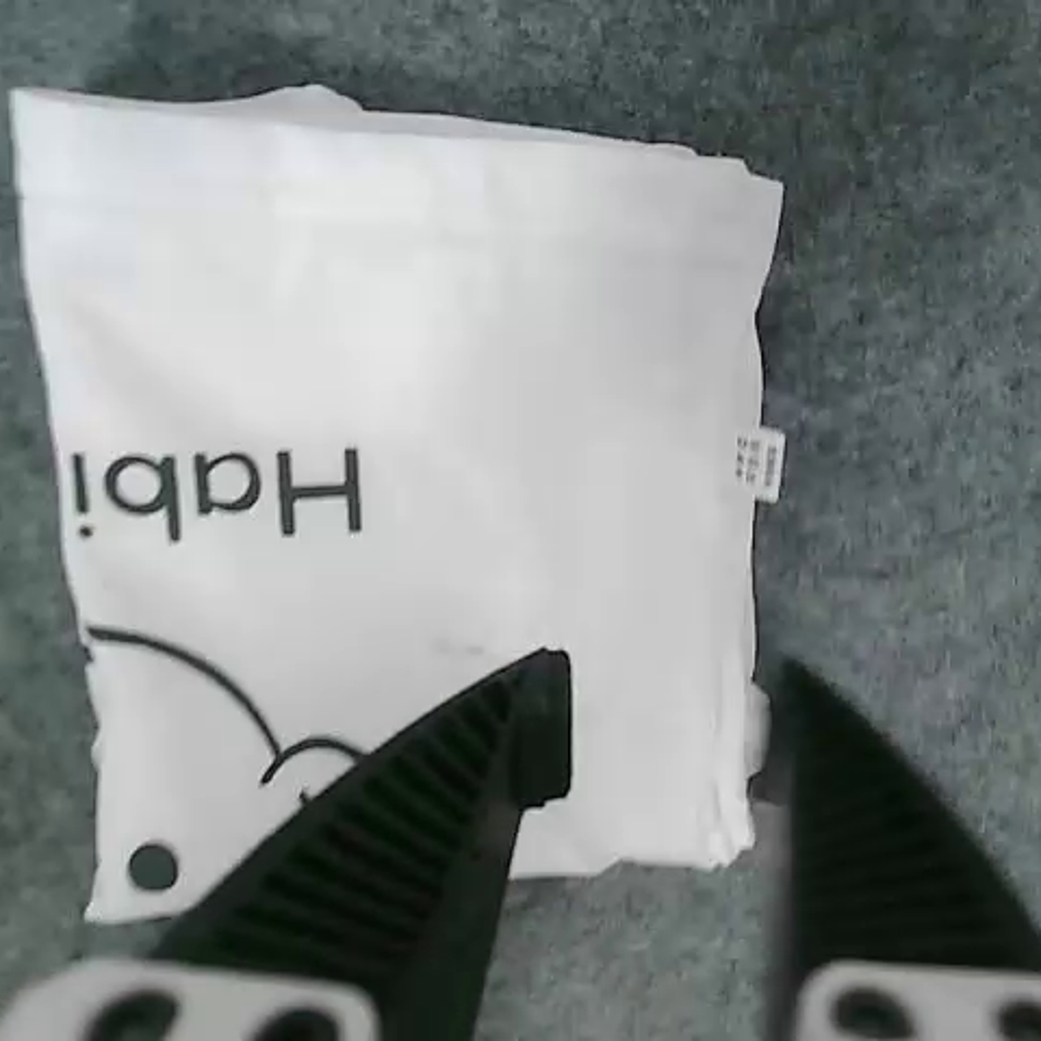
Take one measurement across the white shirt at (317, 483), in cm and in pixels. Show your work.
Actual size ~ 15.1 cm
Edges: (59, 507), (781, 441)
Size in the image = sqrt((781 - 59)**2 + (507 - 441)**2) = 725 px
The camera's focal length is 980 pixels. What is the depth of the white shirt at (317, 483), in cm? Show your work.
Depth = focal length * actual size / size in the image = 980 * 15.1 / 725 = 20.4 cm
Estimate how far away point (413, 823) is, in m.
0.098
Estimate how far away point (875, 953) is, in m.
0.083
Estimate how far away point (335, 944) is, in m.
0.083
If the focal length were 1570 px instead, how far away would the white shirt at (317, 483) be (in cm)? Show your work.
Depth = focal length * actual size / size in the image = 1570 * 15.1 / 725 = 32.7 cm
